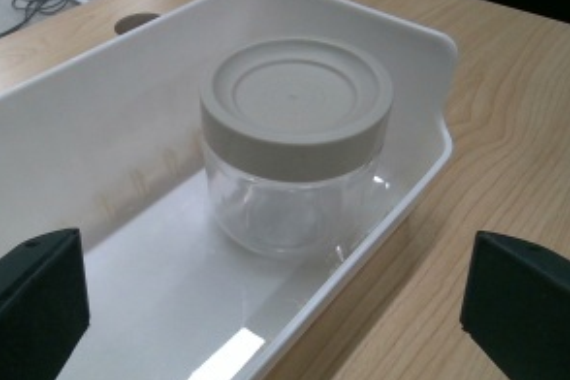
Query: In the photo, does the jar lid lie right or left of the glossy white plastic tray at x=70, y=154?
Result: Right.
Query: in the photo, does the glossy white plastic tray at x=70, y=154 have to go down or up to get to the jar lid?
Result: Up.
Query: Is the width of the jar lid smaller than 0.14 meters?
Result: Yes.
